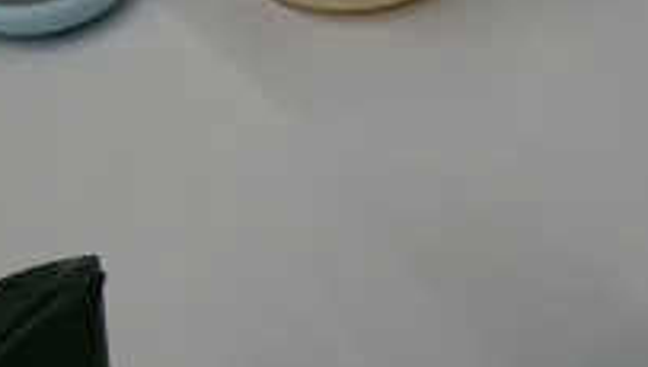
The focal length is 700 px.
Which of pixel (167, 126) and pixel (445, 365) is the camera farther from?
a. pixel (445, 365) b. pixel (167, 126)
-> b
Compute the depth of pixel (189, 311) in camera coordinates.
a. 13 centimeters b. 32 centimeters c. 20 centimeters
-> c
For the log: distance between pixel (189, 311) and pixel (387, 209)?
a. 7 centimeters b. 3 centimeters c. 2 centimeters
-> a
How far away does pixel (387, 209) sit from the point where this was shot?
a. 89 centimeters b. 44 centimeters c. 11 centimeters d. 22 centimeters
-> d
Measure the straight-line distance from pixel (103, 247) to pixel (445, 365).
a. 5 centimeters b. 11 centimeters
-> b
Guess how far pixel (103, 247) is from the lens.
a. 22 centimeters b. 34 centimeters
-> a
I'd like the distance from the camera to pixel (493, 7).
a. 15 centimeters b. 28 centimeters
-> b
What depth does the camera see pixel (576, 1) at?
a. 15 centimeters b. 28 centimeters c. 5 centimeters d. 8 centimeters
-> b
